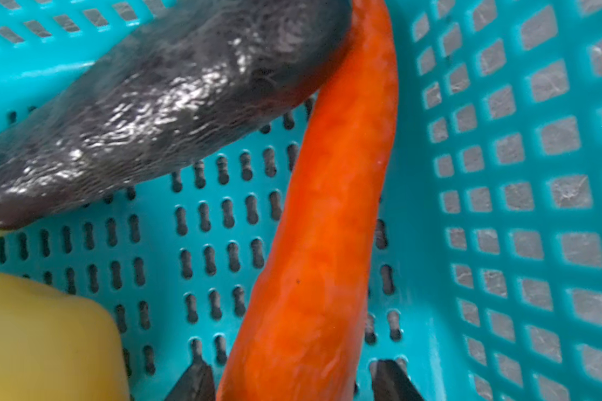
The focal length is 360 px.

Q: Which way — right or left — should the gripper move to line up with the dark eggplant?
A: Left.
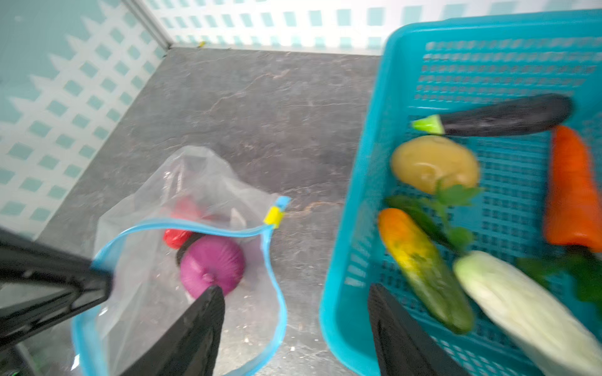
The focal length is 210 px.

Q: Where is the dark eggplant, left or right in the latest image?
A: Right.
